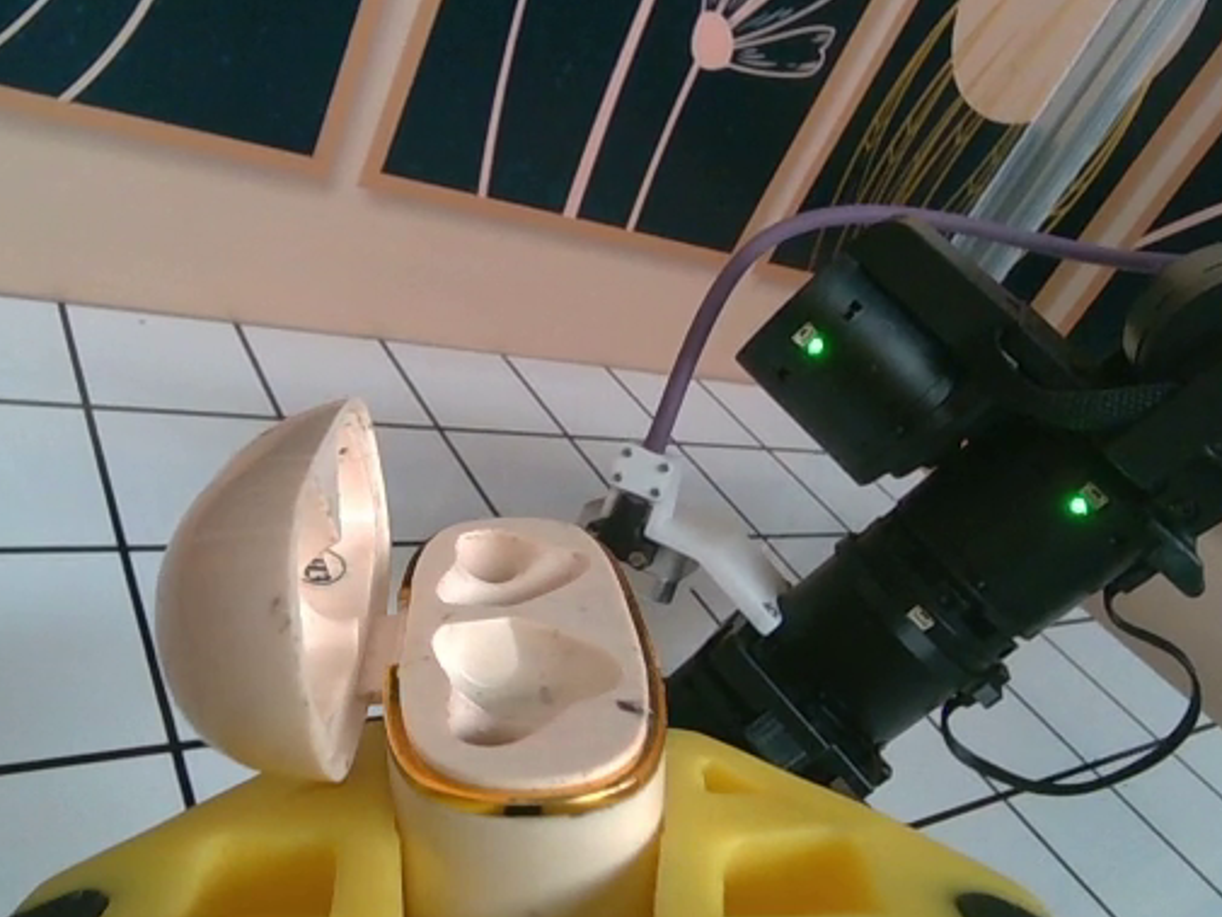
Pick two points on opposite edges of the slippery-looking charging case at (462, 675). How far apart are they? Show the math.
Actual size ≈ 4.0 cm
Endpoints: (187, 517), (644, 780)
Size in the image = √((644 − 187)² + (780 − 517)²) = 527 px
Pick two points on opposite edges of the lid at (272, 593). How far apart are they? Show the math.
Actual size ≈ 3.1 cm
Endpoints: (251, 766), (295, 418)
Size in the image = √((295 − 251)² + (766 − 418)²) = 351 px
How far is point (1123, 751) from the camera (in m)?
0.578
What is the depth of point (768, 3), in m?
0.616
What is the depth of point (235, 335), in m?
0.570
